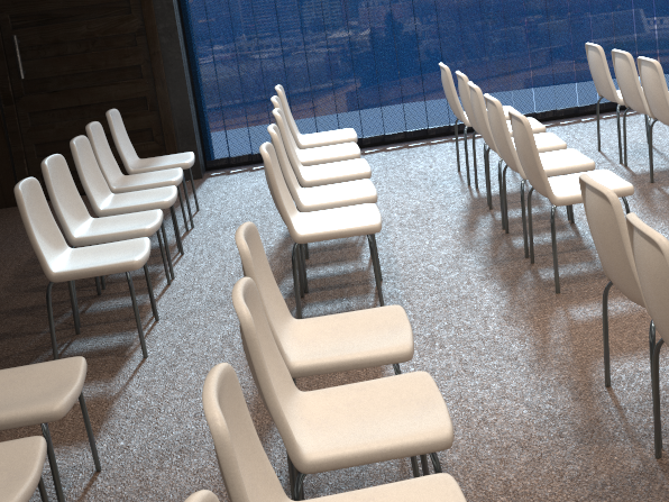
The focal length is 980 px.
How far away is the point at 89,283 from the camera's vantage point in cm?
628

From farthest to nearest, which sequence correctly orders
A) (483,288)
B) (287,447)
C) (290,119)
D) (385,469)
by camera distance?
1. (290,119)
2. (483,288)
3. (385,469)
4. (287,447)

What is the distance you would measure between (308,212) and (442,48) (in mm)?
4099

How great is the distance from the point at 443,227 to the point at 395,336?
2903mm

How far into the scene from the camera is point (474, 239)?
5944 mm

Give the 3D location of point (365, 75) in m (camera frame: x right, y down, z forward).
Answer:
(0.28, -1.60, 8.88)

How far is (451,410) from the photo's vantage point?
12.8ft

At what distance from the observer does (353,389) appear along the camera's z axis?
10.2ft

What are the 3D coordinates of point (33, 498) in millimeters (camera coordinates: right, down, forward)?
(-1078, 874, 3789)

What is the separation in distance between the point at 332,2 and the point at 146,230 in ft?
13.2

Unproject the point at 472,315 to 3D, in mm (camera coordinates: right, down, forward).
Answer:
(666, 306, 4799)

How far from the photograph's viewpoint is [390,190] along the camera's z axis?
7.45 m

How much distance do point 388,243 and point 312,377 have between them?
1.89m

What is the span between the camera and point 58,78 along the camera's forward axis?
8.61 m

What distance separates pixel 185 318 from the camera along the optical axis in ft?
17.7

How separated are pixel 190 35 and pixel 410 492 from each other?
6.86 m

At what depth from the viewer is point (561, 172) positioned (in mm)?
5388

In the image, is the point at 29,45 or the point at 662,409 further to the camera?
the point at 29,45

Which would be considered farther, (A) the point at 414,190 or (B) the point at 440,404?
(A) the point at 414,190

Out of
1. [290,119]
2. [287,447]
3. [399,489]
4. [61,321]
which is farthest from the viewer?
[290,119]

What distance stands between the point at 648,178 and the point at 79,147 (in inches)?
149

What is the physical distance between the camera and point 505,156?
5.48 m

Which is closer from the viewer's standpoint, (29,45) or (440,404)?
(440,404)
